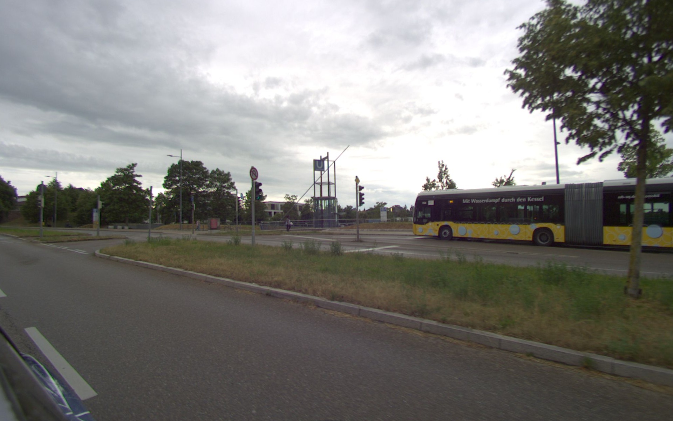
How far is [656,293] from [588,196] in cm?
1474

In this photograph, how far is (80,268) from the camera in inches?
442

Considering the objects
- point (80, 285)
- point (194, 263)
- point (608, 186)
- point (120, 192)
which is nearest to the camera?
point (80, 285)

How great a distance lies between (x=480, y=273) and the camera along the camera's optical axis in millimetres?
8431

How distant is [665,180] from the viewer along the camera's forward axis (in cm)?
1546

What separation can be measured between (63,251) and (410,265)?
17745 millimetres

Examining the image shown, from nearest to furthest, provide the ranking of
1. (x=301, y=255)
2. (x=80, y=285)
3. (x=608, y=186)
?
(x=80, y=285) < (x=301, y=255) < (x=608, y=186)

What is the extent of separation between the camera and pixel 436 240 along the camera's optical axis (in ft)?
85.7

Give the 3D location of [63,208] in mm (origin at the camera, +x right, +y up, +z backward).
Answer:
(-57224, 66, -74839)

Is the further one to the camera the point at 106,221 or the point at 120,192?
the point at 106,221

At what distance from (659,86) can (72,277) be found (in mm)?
12624

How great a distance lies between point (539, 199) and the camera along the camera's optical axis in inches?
758

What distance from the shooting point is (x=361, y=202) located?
22.3 metres

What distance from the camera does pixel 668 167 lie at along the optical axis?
1797 centimetres

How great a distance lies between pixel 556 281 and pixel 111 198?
68095mm

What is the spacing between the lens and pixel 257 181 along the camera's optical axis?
1614cm

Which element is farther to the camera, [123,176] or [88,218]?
[88,218]

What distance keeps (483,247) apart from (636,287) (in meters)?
13.9

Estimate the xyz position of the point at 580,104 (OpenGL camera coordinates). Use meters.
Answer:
(3.62, 1.49, -5.08)

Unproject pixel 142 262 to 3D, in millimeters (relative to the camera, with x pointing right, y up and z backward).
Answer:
(-6098, -1677, -11278)

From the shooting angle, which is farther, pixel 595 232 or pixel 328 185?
pixel 328 185

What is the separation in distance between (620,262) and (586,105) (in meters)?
11.4

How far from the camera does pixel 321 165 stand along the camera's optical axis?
179 feet
